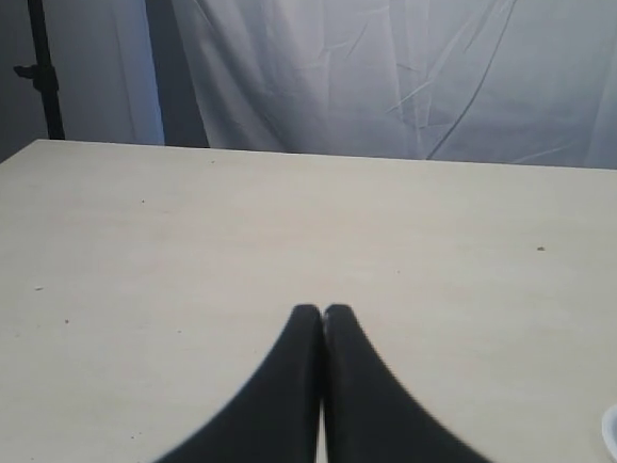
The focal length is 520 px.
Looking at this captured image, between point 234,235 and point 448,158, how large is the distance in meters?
0.43

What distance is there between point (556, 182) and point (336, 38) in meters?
0.36

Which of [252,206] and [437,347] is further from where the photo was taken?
[252,206]

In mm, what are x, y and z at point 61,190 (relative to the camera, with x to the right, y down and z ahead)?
(-270, -45, 580)

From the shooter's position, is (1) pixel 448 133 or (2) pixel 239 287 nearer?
(2) pixel 239 287

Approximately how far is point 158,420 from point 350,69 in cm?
58.2

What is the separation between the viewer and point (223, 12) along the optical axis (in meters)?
0.79

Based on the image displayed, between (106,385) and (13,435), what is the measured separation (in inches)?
2.20

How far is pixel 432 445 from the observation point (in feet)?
0.22

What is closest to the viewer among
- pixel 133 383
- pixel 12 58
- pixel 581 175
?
pixel 133 383

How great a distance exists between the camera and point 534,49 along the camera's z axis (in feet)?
2.34

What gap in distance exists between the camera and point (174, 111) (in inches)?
38.84

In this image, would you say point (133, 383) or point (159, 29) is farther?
point (159, 29)

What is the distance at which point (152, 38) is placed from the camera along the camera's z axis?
0.92m

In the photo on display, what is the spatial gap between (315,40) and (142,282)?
47.3cm

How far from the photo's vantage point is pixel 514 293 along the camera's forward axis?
43.9 cm

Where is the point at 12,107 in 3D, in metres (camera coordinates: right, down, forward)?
(-0.482, -0.203, 0.861)

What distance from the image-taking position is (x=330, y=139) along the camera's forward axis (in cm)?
82.8

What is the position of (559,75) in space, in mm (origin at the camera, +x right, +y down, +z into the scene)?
(354, -220, 727)

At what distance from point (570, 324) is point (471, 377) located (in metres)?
0.11

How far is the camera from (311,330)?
0.10m

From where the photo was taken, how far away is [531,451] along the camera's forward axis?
0.32m

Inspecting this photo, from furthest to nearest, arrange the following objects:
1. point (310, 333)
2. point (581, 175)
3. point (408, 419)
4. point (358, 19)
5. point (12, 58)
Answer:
point (12, 58) > point (358, 19) > point (581, 175) > point (310, 333) > point (408, 419)
